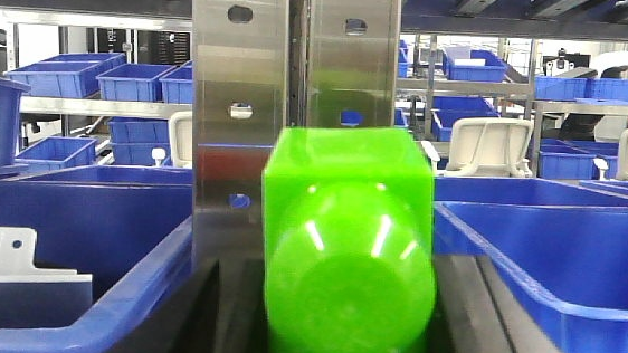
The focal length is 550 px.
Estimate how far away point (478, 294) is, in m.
0.09
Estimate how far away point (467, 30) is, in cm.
102.8
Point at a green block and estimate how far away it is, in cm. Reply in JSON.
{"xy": [348, 229], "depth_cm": 9.0}
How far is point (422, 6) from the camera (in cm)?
101.3
